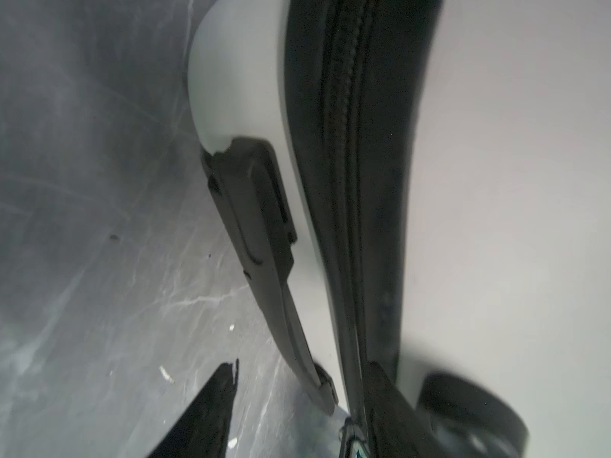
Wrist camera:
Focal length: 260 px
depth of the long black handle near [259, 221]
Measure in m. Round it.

Its depth is about 0.10 metres.

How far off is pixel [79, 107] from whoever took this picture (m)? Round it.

The depth is 0.10 metres.

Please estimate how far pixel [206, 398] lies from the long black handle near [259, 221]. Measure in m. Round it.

Estimated: 0.06 metres.

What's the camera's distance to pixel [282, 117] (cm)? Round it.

I'd say 8 centimetres.

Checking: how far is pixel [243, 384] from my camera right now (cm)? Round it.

Approximately 23 centimetres.

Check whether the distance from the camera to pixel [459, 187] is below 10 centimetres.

Yes

